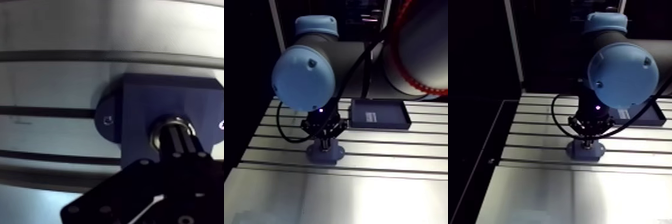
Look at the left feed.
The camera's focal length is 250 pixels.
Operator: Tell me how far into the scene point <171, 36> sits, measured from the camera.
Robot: 17.5 centimeters
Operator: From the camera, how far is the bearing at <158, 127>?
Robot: 17.7 centimeters
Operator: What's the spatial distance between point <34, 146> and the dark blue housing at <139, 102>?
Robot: 11.4 centimeters
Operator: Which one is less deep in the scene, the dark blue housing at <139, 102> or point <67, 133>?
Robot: The dark blue housing at <139, 102>
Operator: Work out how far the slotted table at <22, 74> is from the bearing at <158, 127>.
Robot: 11.7 centimeters
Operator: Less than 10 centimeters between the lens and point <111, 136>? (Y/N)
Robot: N
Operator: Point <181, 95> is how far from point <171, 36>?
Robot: 4.5 centimeters
